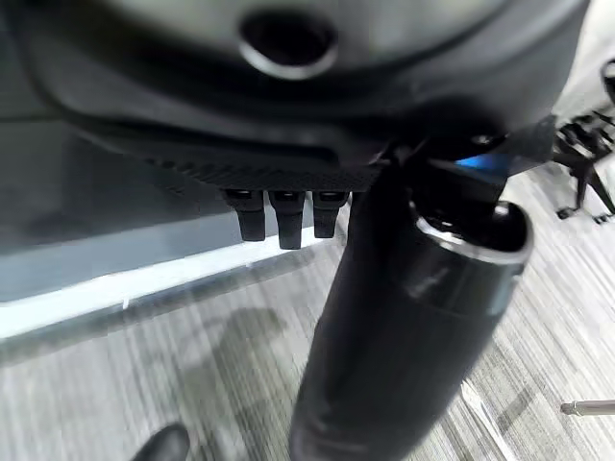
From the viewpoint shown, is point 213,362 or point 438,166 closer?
point 438,166

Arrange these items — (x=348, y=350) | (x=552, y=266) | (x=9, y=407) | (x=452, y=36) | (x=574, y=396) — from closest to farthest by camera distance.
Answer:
(x=452, y=36), (x=348, y=350), (x=9, y=407), (x=574, y=396), (x=552, y=266)

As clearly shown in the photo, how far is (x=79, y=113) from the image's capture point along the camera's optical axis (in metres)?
0.053

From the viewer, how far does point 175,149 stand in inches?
2.36

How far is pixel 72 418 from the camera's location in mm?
447

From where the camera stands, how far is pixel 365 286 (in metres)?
0.061

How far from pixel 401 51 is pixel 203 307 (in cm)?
61.7

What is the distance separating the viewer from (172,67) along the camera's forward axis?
0.048 metres

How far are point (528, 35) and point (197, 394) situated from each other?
0.623m

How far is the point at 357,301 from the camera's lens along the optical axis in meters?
0.062

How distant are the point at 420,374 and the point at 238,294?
60.4cm

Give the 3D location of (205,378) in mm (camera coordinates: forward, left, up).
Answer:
(538, 214, -252)

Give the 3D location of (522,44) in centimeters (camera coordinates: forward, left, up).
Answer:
(4.5, -3.1, 3.1)

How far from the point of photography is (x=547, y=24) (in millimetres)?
43

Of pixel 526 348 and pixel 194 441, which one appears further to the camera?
pixel 526 348

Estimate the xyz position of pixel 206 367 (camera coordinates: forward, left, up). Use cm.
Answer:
(54.6, 21.6, -23.5)

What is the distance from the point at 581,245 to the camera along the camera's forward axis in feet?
3.467

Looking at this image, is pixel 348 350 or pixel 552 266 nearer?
pixel 348 350

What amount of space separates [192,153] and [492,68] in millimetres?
57

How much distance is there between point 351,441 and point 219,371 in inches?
21.72

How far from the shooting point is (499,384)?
0.779 metres

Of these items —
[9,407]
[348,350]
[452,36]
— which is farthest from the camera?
[9,407]

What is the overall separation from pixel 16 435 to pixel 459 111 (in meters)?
0.668
